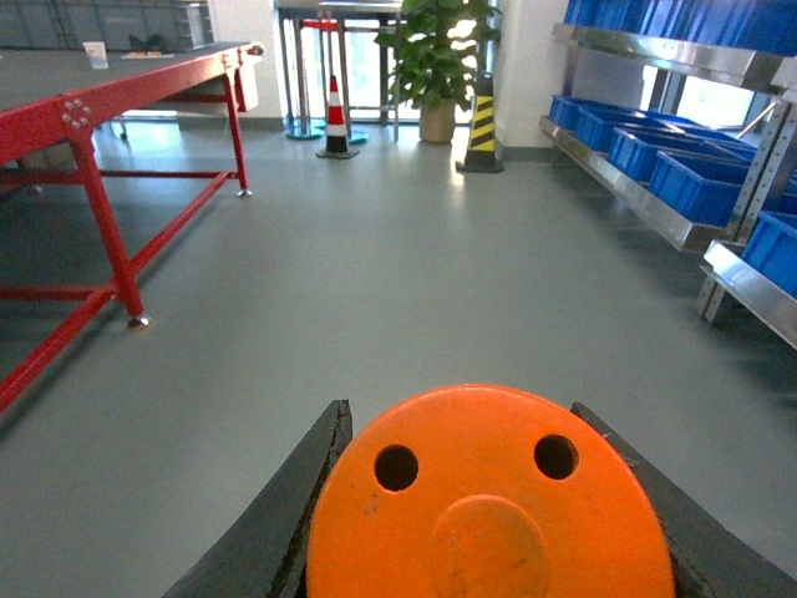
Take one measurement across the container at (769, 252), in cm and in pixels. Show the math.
Actual size ≈ 21.7 cm
Edge pixels: (769, 212), (769, 279)
Size in pixels = 279 - 212 = 67 px
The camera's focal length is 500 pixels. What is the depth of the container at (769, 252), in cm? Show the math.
Depth = focal length · actual size / size in pixels = 500 · 21.7 / 67 = 161.9 cm
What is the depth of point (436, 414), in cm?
6.8
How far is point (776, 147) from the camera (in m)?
1.693
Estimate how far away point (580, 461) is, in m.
0.066
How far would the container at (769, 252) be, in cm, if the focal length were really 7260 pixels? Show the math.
Depth = focal length · actual size / size in pixels = 7260 · 21.7 / 67 = 2351.4 cm
